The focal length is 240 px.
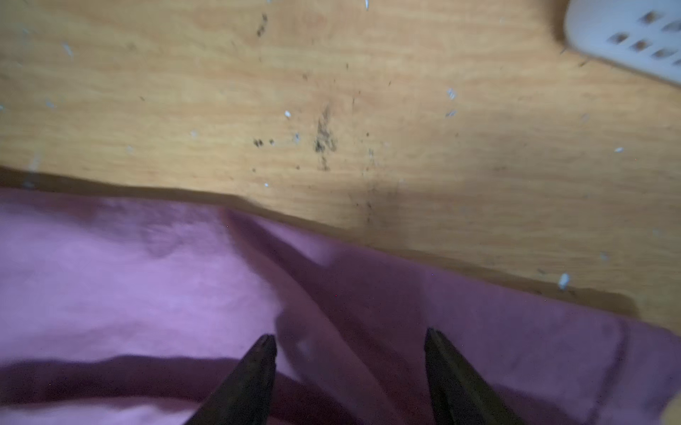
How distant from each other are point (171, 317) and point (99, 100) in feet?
0.412

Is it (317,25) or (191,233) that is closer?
(191,233)

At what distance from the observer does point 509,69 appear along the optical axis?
0.446ft

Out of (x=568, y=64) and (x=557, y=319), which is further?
(x=568, y=64)

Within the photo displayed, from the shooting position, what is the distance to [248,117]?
13.5 cm

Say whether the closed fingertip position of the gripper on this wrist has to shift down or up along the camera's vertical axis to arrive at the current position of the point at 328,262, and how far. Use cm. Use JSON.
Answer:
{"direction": "up", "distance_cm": 2.6}

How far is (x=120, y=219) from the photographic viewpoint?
0.116 meters

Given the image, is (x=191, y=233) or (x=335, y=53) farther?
(x=335, y=53)

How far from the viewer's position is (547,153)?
0.129m

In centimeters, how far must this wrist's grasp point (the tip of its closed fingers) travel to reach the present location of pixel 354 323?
2.3

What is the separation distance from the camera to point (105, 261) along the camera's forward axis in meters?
0.113

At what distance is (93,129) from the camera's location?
0.136 m

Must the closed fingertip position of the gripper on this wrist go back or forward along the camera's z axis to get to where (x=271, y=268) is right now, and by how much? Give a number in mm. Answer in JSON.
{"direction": "forward", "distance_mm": 23}

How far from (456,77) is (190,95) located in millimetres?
153

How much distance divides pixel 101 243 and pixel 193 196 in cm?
4.3

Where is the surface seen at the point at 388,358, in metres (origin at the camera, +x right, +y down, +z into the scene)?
(0.022, 0.067, 0.116)

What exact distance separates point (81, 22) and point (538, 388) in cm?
31.7

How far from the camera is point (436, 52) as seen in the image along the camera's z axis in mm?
138

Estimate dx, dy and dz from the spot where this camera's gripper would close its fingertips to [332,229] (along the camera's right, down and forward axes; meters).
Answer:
(-0.006, -0.042, 0.030)

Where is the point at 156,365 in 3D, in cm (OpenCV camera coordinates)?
(-9.0, 6.9, 11.4)

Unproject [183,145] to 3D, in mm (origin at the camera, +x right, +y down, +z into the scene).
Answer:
(-90, -35, 134)

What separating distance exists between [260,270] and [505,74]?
167 mm

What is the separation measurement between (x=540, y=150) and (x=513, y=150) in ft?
0.048

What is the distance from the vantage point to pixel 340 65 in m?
0.139

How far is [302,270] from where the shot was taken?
12.1 cm
